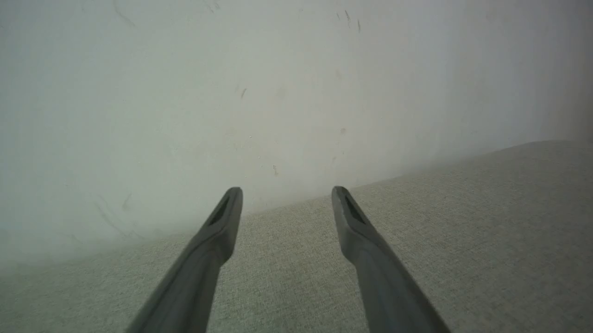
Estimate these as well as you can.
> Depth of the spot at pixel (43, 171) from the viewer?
28.7 cm
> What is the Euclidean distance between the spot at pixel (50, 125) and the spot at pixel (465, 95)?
68.1 cm
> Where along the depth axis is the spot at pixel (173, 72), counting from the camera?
28.8 cm
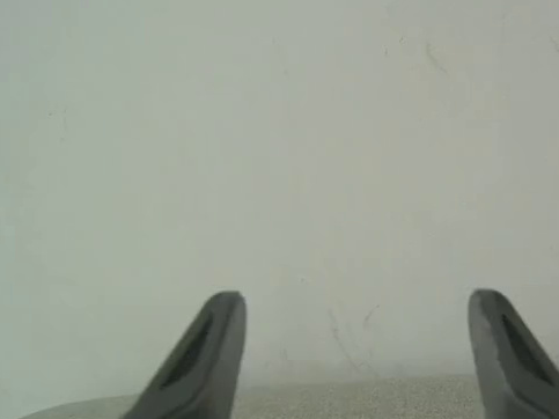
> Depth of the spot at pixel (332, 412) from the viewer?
41.2 cm
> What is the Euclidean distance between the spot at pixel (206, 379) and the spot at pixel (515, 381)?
4.6 cm
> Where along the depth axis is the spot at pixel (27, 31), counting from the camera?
53.8 cm
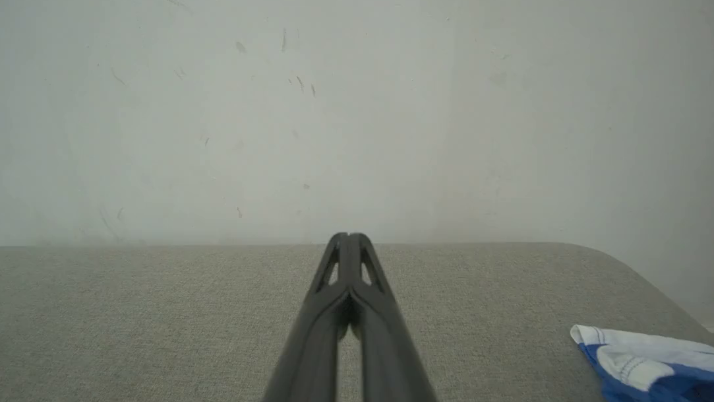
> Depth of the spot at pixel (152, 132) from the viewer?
51.6 cm
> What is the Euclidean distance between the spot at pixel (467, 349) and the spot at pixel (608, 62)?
43.5 cm
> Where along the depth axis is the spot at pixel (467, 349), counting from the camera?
27.3 cm
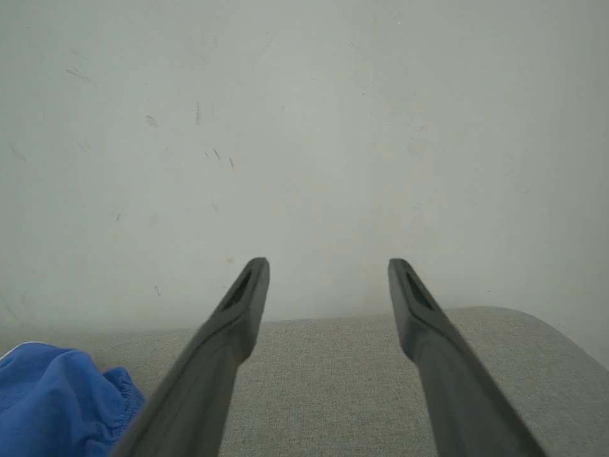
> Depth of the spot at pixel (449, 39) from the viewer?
37.8 cm
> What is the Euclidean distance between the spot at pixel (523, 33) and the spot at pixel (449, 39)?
9.9 cm
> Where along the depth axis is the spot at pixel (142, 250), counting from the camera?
51.1 cm
